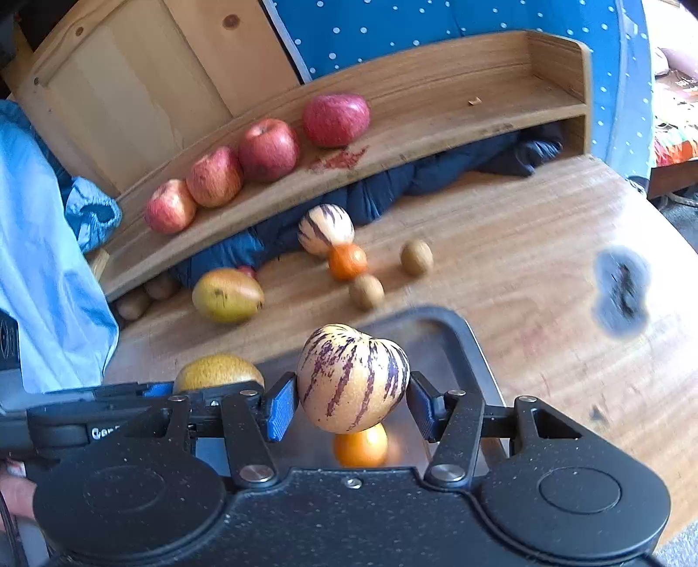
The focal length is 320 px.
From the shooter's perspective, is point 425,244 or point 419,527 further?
point 425,244

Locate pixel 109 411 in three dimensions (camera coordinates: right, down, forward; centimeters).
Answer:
(-10.0, 4.6, 10.1)

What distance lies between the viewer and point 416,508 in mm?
48

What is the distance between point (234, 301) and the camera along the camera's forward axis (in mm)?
280

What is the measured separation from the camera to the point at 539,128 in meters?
0.27

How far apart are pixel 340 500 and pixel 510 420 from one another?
2.43 inches

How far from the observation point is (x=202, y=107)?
0.31 meters

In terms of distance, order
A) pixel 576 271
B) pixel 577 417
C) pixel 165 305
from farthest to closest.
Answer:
1. pixel 165 305
2. pixel 576 271
3. pixel 577 417

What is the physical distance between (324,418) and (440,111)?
0.32 metres

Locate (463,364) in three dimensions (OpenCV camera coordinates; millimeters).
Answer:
(72, 42, 201)

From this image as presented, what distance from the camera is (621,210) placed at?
0.22 m

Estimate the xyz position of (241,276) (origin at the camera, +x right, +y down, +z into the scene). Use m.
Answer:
(-0.104, -0.022, 0.291)

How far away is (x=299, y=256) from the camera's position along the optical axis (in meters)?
0.34

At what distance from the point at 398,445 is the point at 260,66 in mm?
383

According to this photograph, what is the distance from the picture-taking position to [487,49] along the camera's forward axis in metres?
0.27

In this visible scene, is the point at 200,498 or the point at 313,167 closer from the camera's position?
the point at 200,498

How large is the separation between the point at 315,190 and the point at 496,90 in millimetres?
244

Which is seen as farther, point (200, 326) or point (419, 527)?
point (200, 326)

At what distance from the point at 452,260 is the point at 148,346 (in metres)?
0.36

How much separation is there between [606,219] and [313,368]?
0.28m

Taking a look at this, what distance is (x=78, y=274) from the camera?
0.988ft

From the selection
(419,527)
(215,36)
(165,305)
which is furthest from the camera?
(165,305)

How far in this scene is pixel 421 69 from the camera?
11.53 inches
